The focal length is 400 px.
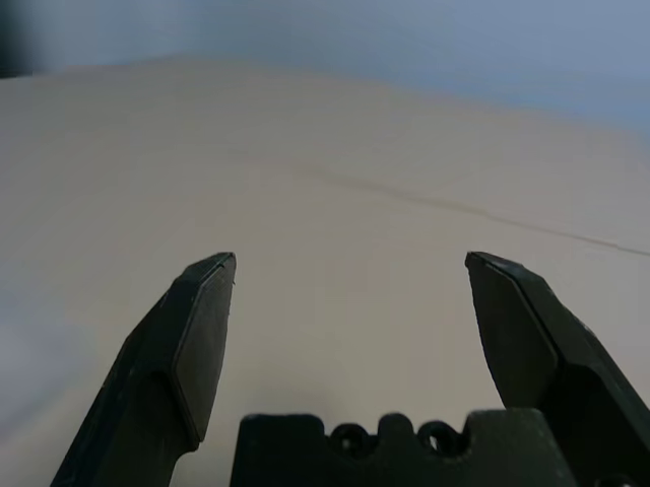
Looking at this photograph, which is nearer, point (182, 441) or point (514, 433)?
point (514, 433)

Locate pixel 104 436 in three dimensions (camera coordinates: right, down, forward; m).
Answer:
(-0.035, 0.032, 0.065)

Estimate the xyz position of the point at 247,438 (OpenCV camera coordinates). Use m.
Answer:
(-0.011, 0.030, 0.059)

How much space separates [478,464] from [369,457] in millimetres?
15

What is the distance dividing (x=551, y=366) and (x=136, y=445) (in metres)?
0.08

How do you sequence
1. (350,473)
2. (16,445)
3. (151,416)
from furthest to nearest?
(16,445) > (151,416) > (350,473)

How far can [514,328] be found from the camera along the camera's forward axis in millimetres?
95

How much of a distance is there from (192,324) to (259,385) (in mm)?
168

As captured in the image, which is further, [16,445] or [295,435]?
[16,445]

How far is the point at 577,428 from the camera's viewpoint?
3.00 inches

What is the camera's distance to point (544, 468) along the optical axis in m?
0.05

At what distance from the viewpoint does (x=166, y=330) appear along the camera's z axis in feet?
0.28

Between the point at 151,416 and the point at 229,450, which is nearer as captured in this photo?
the point at 151,416

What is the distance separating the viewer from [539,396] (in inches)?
3.26

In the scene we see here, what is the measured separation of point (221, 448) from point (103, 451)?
0.16m

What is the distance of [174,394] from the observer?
8.2 cm

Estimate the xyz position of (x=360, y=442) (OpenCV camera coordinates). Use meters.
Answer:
(0.007, 0.031, 0.061)

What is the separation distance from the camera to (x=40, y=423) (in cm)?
20.9

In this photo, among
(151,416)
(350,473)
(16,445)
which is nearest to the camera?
(350,473)

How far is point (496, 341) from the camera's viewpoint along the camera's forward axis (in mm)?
105

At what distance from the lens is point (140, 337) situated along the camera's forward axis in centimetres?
8.5

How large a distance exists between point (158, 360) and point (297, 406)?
0.559 feet
